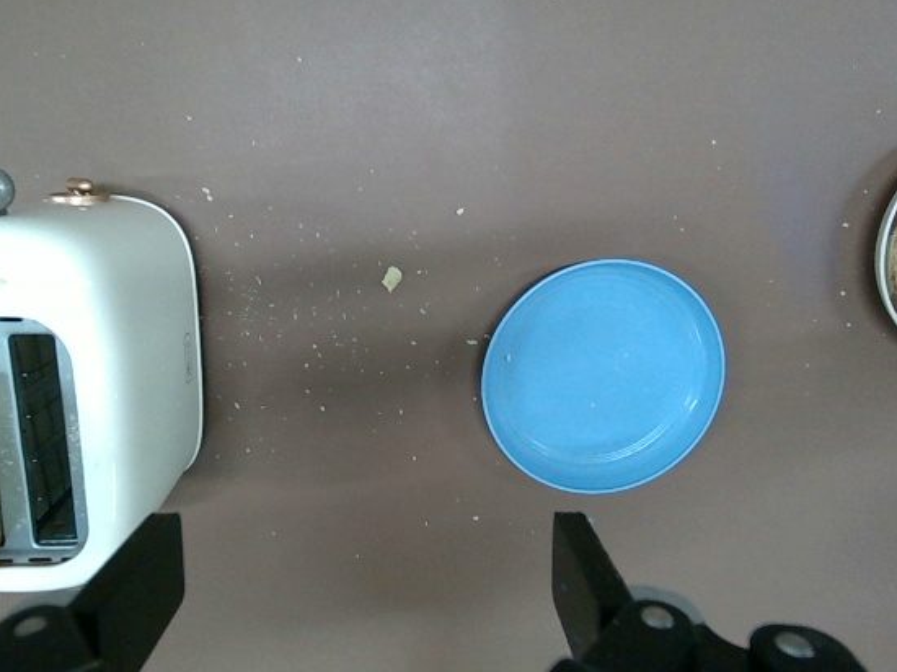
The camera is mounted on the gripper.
Q1. my fingertips and the toaster, less than 0.5 metres apart? Reply YES or NO.
A1. YES.

Q2. how much do we shift the wrist sideways to center the fingers on the plate at [605, 366]
In metres, please. Digits only. Use signs: + is right.
A2. 0.171

Q3. How far ahead of the fingertips, in the direction they point, is the plate at [605, 366] (metres)? Digits only.
A3. 0.355

